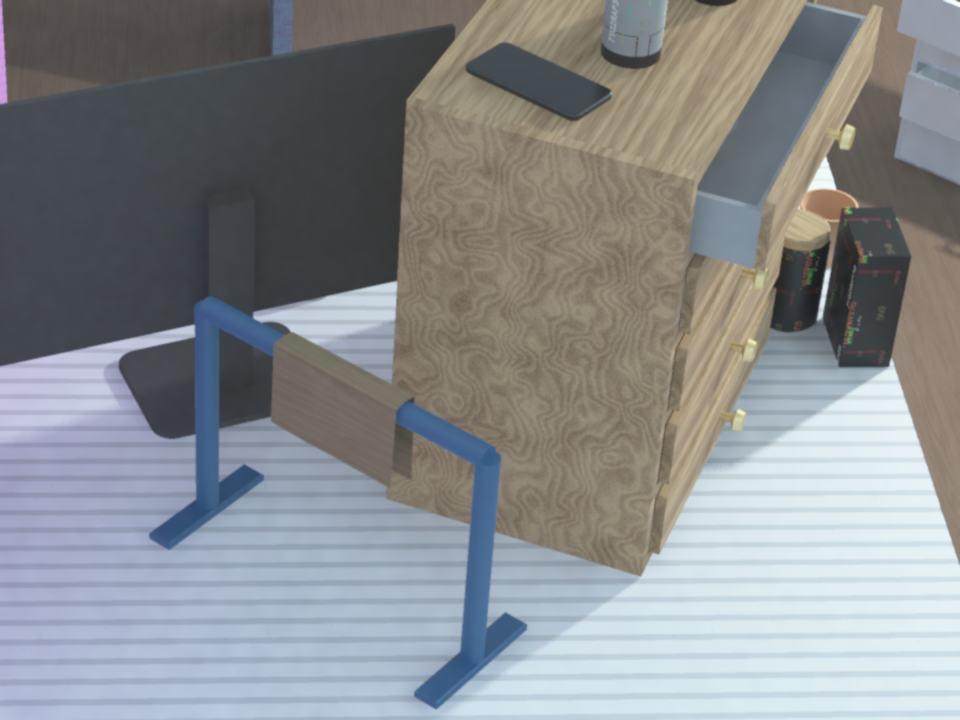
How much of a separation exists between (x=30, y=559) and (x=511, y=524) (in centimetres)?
53.7

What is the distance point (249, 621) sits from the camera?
2818 millimetres

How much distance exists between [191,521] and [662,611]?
536mm

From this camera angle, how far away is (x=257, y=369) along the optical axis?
10.339ft

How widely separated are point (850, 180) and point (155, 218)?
230.6cm

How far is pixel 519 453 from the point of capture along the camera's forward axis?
2.88 metres

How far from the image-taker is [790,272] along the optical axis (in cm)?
323.1

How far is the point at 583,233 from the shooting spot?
267.6 centimetres

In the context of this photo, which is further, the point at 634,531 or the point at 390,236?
the point at 390,236

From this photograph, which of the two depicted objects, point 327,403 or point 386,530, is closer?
point 327,403

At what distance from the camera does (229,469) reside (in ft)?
9.90

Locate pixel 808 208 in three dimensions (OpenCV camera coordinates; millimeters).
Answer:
(431, -199, 3414)

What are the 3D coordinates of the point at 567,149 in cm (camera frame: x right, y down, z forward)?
(8.8, -21.2, 262.4)

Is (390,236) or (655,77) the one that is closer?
(655,77)

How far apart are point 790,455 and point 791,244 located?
279 mm

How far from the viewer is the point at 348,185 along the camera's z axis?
3.04 m

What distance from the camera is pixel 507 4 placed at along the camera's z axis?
2841mm
